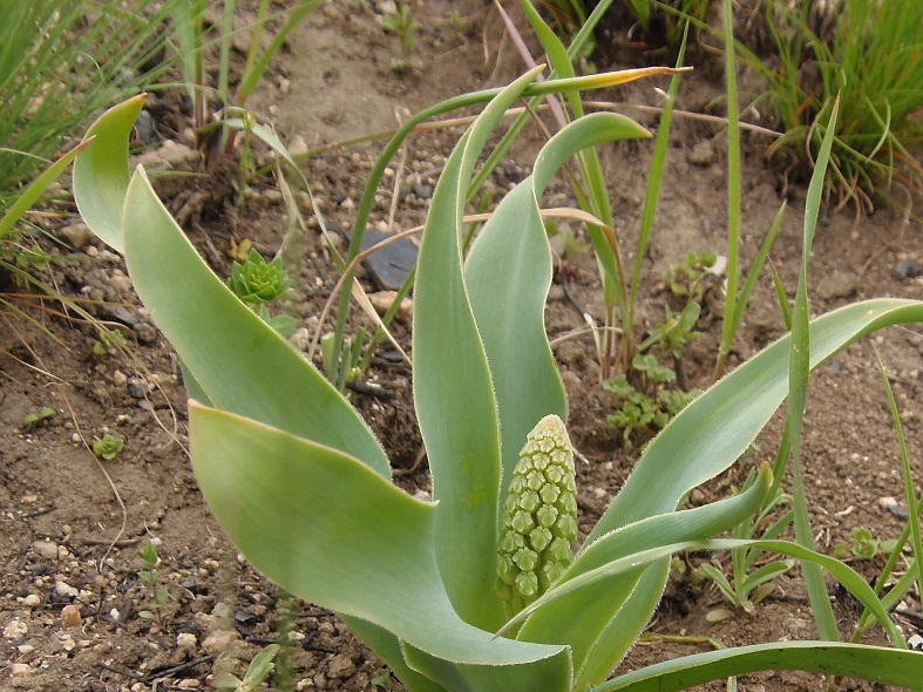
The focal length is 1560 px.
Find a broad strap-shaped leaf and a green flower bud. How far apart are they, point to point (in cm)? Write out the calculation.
Broad strap-shaped leaf: pixel (460, 391), depth ≈ 43.9 cm
Green flower bud: pixel (538, 517), depth ≈ 43.4 cm
Difference across the image ≈ 4.2 cm
Depth difference = 43.9 − 43.4 = 0.5 cm
Straight-line distance = √(difference across the image² + depth difference²) = √(4.2² + 0.5²) = 4.2 cm
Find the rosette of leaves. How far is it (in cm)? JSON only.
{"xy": [476, 443], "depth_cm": 44.1}
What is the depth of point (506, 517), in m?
0.440
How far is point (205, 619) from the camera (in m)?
0.501
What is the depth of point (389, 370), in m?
0.604
